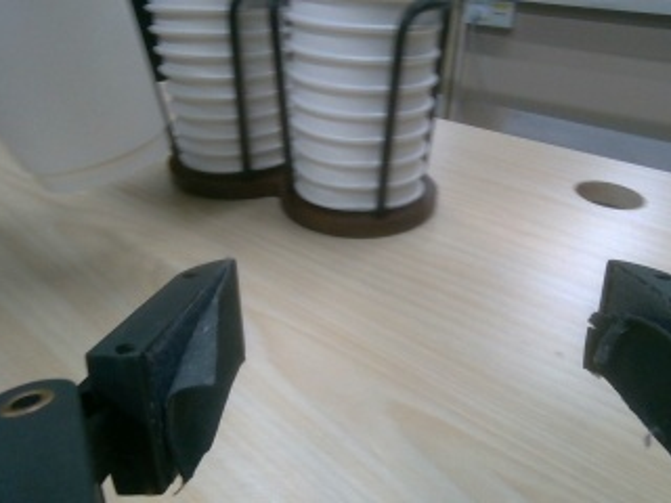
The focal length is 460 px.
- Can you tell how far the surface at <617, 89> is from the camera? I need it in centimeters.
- 136.7cm.
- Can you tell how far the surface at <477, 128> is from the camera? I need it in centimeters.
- 42.4cm.
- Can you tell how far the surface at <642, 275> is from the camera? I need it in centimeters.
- 8.1cm.
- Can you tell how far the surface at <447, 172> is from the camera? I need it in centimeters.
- 34.4cm.
